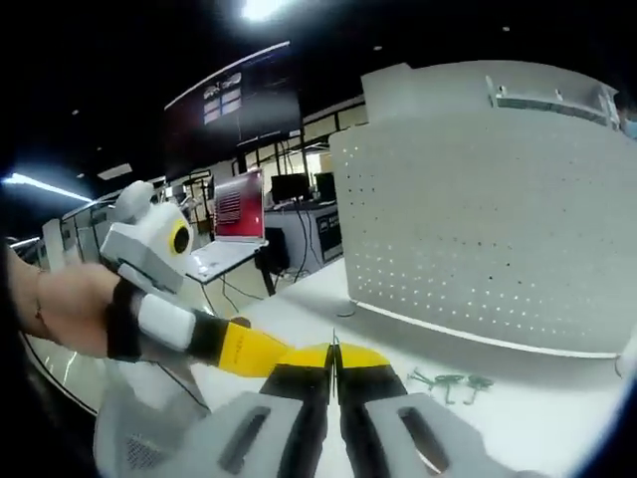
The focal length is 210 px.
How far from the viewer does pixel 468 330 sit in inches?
11.61

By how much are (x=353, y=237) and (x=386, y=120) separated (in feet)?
0.755

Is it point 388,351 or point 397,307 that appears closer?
point 388,351

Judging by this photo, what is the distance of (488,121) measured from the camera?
0.607ft

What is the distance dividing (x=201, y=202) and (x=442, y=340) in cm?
451.5

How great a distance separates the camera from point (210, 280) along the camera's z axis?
471 millimetres

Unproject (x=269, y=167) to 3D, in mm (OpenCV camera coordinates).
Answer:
(-1613, -2001, 5058)

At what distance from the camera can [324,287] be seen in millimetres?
577

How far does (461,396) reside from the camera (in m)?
0.193

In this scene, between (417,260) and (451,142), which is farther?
(417,260)

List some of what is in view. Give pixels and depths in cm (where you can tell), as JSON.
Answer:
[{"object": "perforated mounting plate", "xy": [487, 229], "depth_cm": 23.9}, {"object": "table", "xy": [557, 419]}]

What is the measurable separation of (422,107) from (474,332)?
2.828 m

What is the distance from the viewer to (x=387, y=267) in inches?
15.14

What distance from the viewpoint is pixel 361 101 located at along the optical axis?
3.141m

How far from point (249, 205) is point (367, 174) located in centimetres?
46.3

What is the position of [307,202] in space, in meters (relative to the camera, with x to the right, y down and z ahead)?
(-0.336, -0.585, 2.877)

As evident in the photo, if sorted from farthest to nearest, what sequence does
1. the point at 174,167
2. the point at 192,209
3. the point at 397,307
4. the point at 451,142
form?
the point at 192,209 > the point at 174,167 > the point at 397,307 > the point at 451,142

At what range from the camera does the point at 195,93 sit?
0.498 m
